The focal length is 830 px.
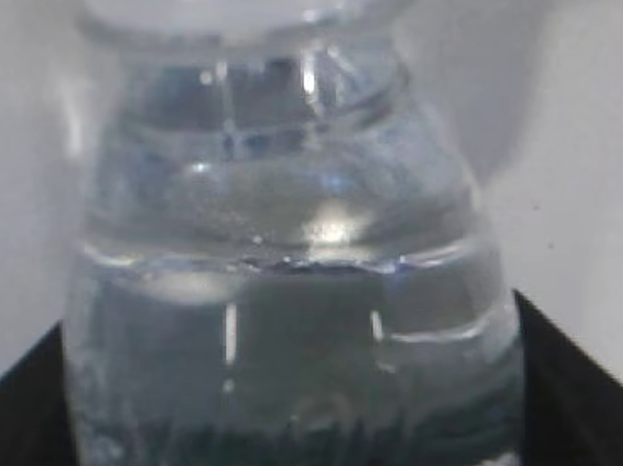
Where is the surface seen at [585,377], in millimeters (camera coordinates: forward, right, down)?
(93, 30, 16)

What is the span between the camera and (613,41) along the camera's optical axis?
117 mm

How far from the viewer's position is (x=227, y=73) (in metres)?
0.115

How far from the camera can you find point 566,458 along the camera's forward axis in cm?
8.4

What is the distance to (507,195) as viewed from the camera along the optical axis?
13.1 cm

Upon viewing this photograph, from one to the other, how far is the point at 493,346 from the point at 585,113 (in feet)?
0.138

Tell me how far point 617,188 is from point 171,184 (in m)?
0.070

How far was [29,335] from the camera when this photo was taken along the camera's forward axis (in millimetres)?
138

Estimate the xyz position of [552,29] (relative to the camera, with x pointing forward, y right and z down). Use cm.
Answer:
(11.5, 3.4, -2.9)

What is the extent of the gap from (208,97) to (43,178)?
28 mm

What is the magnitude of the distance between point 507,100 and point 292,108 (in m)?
0.032

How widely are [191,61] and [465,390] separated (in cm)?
5.7

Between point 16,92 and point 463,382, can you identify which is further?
point 16,92

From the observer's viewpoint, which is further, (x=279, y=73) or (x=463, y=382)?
(x=279, y=73)

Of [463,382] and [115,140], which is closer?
[463,382]

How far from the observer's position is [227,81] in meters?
0.116

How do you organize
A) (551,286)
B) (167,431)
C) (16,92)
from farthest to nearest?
1. (551,286)
2. (16,92)
3. (167,431)

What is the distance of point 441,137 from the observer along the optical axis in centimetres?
12.4

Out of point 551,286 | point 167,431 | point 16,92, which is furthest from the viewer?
point 551,286

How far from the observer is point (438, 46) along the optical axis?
116 millimetres

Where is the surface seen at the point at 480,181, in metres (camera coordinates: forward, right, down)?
(0.129, 0.026, -0.008)

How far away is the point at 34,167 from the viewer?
12.1cm

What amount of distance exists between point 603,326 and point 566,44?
0.177 ft
